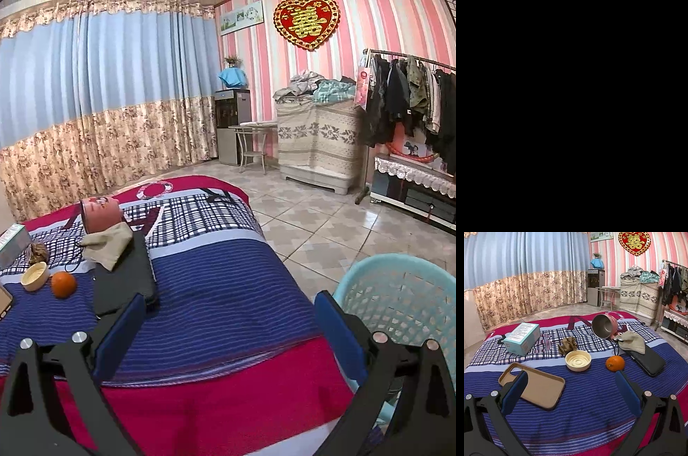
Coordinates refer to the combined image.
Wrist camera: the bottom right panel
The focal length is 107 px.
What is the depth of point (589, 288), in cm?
258.5
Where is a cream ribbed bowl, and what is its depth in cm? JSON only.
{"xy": [578, 360], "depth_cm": 25.3}
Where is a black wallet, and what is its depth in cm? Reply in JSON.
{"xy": [648, 361], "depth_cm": 21.2}
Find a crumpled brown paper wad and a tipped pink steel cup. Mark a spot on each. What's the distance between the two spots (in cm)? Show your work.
Crumpled brown paper wad: at (568, 345), depth ≈ 27.9 cm
Tipped pink steel cup: at (603, 326), depth ≈ 32.3 cm
Gap in the image plane ≈ 12.4 cm
Depth gap = 32.3 - 27.9 = 4.4 cm
Straight-line distance = √(gap in the image plane² + depth gap²) = √(12.4² + 4.4²) = 13.2 cm
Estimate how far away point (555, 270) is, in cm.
206.4
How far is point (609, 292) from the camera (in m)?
2.229
